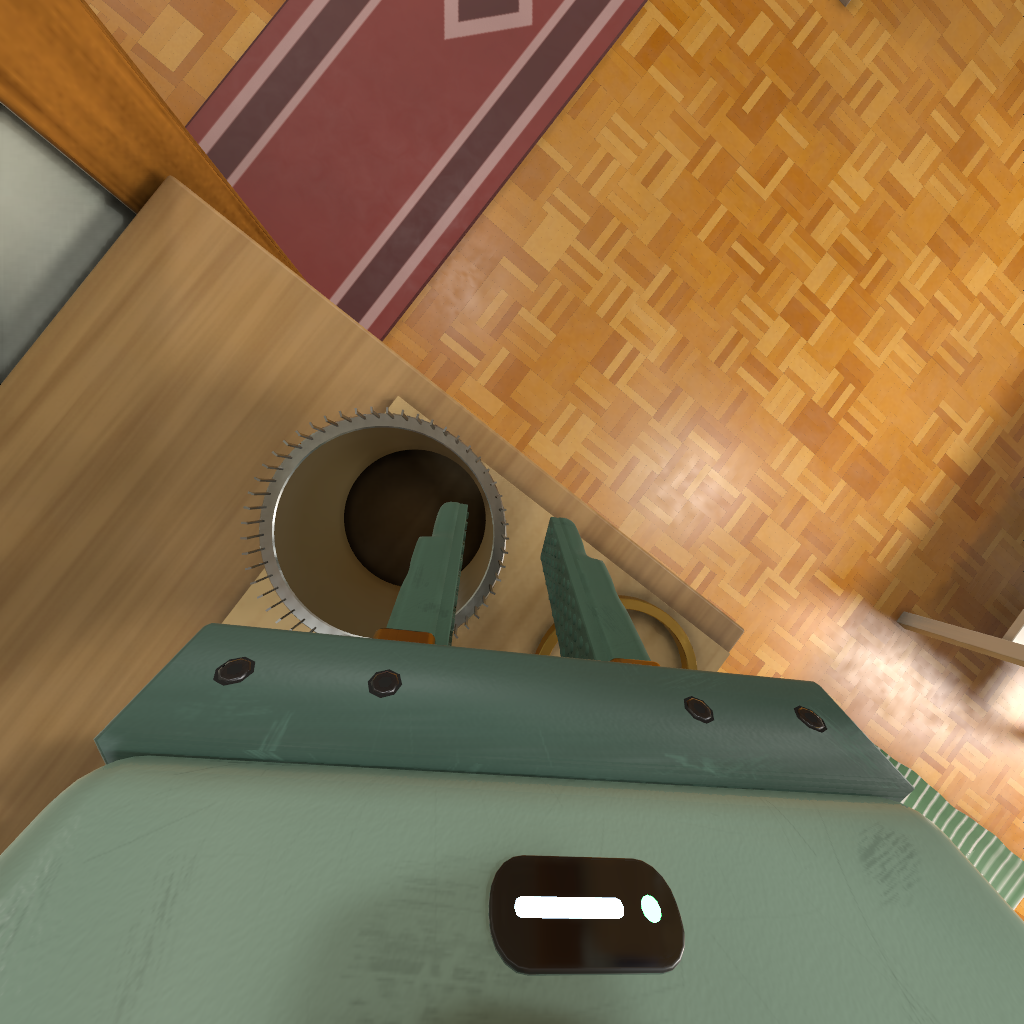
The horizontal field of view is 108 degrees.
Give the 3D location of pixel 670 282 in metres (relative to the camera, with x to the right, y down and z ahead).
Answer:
(0.453, -0.656, 1.057)

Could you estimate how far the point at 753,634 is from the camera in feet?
3.775

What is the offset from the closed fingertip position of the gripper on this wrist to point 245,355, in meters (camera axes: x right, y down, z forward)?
(-0.184, -0.118, 0.107)

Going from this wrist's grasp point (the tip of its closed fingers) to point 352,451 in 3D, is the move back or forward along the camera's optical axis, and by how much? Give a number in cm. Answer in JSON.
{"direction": "forward", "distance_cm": 5.6}

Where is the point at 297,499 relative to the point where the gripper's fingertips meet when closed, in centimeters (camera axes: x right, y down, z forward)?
(-10.6, -1.4, 3.5)

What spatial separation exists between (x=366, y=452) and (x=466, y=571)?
0.333 ft

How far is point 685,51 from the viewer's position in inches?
40.30

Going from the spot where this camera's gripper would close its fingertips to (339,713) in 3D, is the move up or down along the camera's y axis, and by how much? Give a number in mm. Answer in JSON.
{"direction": "down", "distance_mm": 19}

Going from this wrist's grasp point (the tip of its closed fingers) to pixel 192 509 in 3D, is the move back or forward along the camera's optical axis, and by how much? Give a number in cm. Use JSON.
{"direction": "forward", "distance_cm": 10.9}

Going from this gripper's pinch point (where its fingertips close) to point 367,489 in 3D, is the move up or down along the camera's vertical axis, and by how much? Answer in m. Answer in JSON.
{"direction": "up", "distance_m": 0.024}

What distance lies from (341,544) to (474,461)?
131 millimetres

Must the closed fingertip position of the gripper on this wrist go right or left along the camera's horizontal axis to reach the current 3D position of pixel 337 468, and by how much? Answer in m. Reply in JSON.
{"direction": "left", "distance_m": 0.099}

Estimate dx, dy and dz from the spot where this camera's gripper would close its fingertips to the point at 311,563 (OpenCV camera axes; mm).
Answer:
(-107, 20, 49)

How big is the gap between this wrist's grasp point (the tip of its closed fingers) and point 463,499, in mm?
126

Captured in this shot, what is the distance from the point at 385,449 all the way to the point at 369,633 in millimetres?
118

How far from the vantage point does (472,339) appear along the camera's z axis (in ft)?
3.304

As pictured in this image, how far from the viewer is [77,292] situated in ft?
0.806

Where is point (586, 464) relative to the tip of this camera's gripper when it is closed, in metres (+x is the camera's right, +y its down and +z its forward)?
(0.216, -0.144, 0.909)

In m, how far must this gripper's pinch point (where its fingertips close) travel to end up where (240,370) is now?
0.241

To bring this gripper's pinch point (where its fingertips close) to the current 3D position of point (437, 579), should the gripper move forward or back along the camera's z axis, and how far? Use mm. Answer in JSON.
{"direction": "back", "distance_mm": 54}
